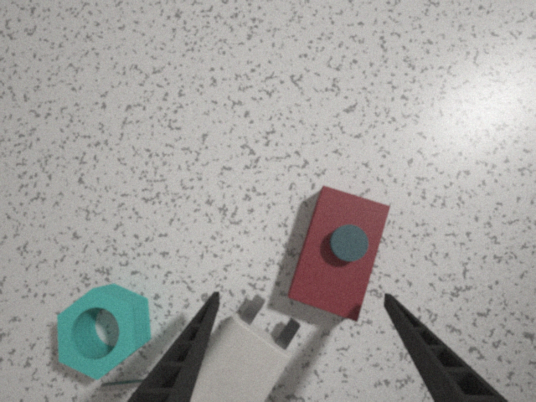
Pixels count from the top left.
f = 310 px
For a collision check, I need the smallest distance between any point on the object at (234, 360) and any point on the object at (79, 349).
3.1cm
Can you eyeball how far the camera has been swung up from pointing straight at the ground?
9 degrees
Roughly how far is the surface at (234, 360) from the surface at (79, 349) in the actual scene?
7.9cm
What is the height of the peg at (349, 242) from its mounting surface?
0.6cm
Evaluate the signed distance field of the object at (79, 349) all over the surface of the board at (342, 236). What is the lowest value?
7.9cm
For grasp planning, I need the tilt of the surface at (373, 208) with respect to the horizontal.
0 degrees
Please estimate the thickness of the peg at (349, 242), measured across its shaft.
1.8cm
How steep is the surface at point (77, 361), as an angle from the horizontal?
0 degrees
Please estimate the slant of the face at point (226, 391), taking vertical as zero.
90 degrees
